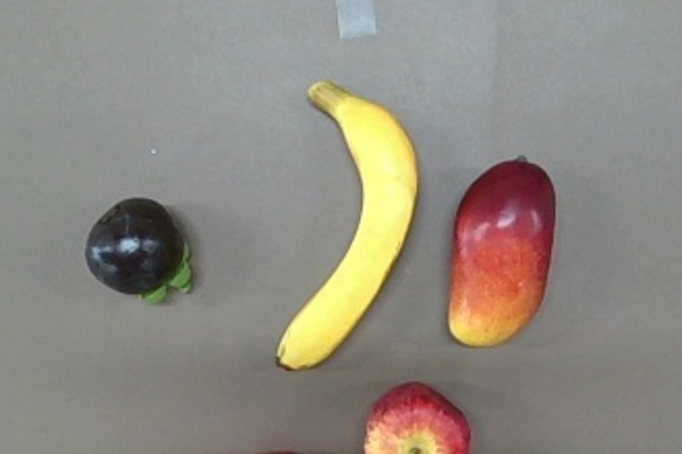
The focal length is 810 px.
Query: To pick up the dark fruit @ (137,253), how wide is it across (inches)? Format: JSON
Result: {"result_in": 2.5}
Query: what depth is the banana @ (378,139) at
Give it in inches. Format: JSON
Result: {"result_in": 20.1}
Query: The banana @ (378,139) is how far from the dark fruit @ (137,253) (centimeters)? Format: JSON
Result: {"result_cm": 16.8}
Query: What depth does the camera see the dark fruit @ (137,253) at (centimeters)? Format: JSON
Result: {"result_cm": 50.5}
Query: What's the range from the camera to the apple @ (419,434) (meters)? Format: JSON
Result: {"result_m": 0.510}
